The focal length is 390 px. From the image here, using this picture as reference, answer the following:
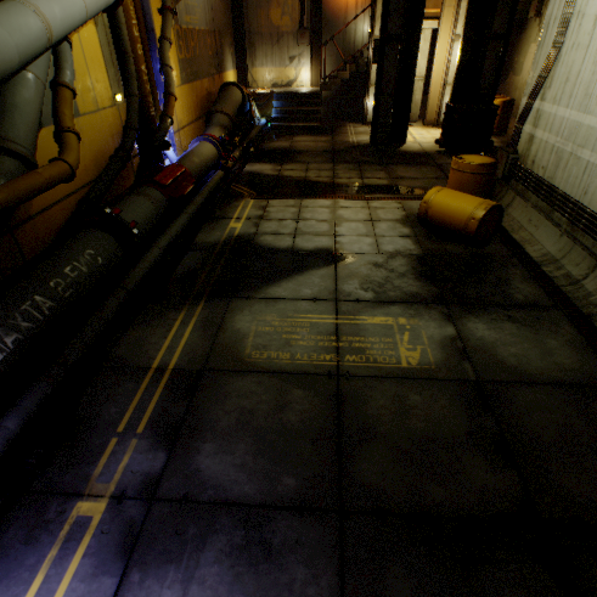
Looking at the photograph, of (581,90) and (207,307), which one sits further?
(581,90)

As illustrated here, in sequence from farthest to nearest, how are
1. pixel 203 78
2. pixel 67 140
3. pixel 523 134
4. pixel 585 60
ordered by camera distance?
pixel 203 78 > pixel 523 134 > pixel 585 60 > pixel 67 140

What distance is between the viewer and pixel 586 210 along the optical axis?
18.9 feet

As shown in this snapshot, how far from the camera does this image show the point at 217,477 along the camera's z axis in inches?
127

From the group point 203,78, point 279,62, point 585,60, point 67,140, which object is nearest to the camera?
point 67,140

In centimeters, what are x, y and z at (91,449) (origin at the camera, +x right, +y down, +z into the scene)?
(-187, 137, 346)

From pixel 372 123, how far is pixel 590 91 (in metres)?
8.17

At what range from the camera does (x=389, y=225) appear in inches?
304

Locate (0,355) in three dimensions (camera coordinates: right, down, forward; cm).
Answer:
(-284, 55, 369)

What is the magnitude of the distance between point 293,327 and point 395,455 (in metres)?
2.08

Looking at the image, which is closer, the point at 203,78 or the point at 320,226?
the point at 320,226

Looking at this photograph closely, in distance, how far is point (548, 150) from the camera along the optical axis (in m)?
6.88

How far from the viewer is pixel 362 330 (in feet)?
16.1

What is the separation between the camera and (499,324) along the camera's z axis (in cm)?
498

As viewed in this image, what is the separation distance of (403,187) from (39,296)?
8.14 metres

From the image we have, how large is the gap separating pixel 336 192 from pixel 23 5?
21.4ft

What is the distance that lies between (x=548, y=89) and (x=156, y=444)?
8.34 metres

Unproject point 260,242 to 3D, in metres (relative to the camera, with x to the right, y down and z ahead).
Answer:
(-0.69, -1.00, 7.12)

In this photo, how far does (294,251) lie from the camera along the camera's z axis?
6817 millimetres

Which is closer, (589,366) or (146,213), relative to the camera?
(589,366)

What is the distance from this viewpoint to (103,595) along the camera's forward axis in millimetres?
2507

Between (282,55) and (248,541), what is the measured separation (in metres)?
20.0

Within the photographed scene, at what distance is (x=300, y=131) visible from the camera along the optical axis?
1590cm
